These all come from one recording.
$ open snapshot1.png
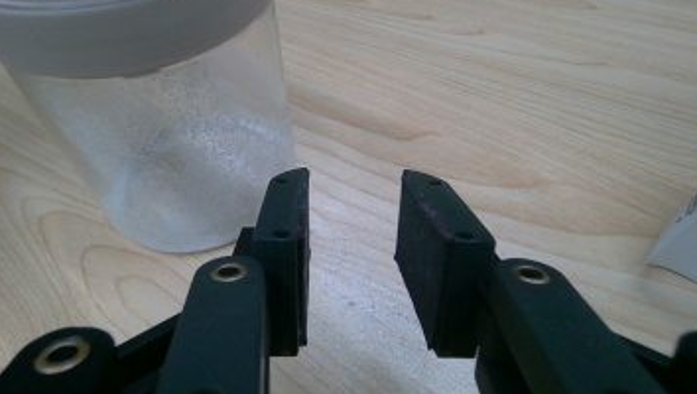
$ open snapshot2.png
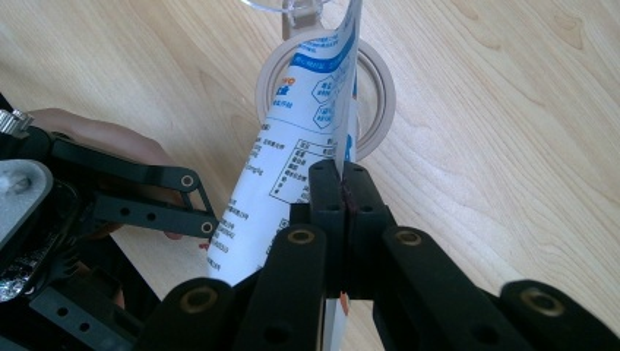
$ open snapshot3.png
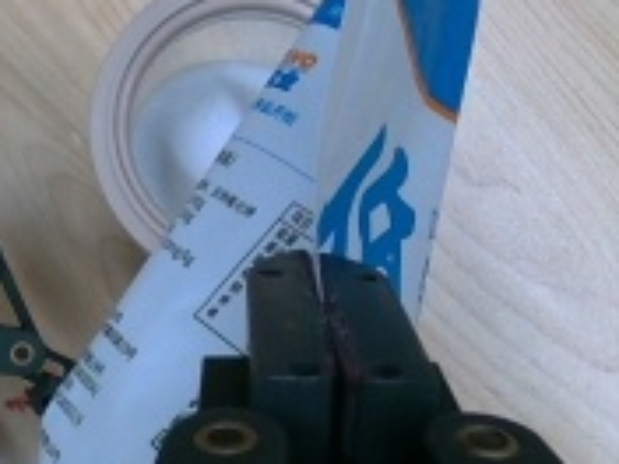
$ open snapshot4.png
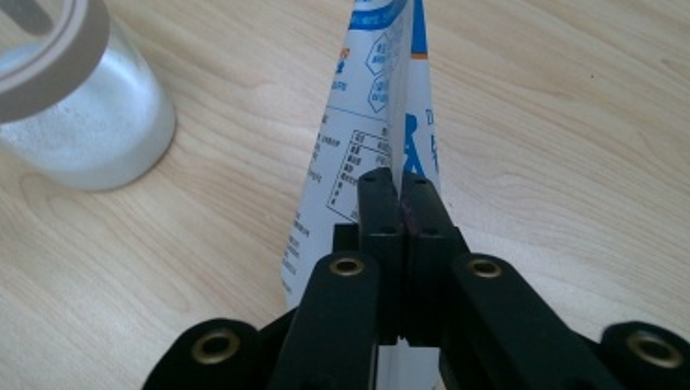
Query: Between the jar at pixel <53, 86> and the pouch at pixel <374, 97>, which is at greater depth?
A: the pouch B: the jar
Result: B
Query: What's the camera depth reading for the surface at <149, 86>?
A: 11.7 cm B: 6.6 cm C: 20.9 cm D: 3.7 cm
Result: C
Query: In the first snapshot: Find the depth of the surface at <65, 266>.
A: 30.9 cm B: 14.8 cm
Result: B
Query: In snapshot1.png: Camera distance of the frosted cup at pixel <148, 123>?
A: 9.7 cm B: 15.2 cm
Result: A
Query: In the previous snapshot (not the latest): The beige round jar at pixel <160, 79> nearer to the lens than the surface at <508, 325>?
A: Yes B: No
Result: A
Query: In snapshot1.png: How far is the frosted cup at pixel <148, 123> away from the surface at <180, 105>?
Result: 0.9 cm.
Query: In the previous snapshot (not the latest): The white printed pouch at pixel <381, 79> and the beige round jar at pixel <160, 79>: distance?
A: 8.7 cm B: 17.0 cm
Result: A
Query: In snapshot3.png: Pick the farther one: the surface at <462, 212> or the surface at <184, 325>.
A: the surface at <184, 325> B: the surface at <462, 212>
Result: B
